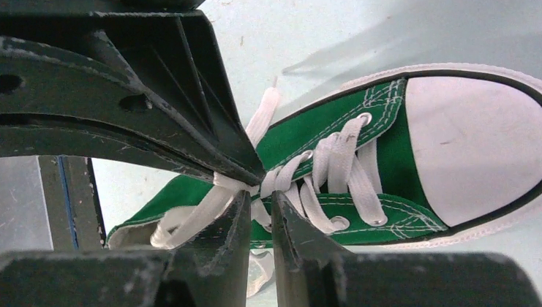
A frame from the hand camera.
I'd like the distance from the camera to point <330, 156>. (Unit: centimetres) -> 15.0 centimetres
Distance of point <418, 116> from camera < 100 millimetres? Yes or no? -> no
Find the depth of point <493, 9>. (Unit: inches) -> 6.3 inches
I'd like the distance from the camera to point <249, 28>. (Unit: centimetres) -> 24.0 centimetres
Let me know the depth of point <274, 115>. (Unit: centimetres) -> 22.9 centimetres
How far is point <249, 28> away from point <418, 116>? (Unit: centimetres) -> 15.0 centimetres
